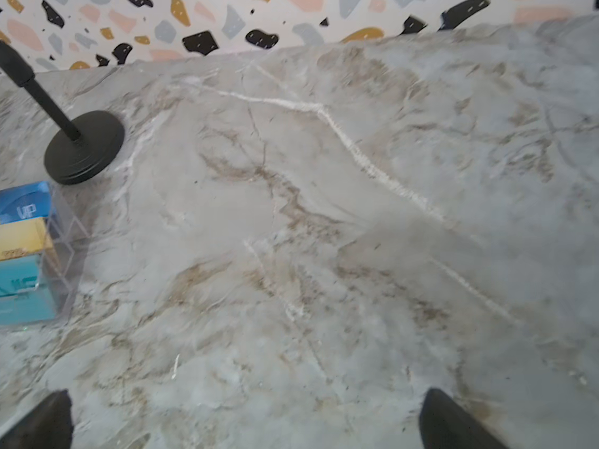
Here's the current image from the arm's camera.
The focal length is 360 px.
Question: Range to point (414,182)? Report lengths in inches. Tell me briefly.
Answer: The camera sees point (414,182) at a depth of 13.3 in.

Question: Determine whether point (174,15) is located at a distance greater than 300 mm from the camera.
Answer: yes

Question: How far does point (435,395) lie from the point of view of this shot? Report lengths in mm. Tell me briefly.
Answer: Relative to the camera, point (435,395) sits at a depth of 98 mm.

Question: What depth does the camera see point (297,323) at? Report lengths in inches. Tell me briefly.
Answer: Along the camera's viewing axis, point (297,323) is 11.4 in out.

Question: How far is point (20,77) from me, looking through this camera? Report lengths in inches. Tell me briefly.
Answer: The z-distance from the camera to point (20,77) is 13.4 in.

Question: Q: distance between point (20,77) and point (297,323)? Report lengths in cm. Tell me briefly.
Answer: The Euclidean distance from point (20,77) to point (297,323) measures 37.7 cm.

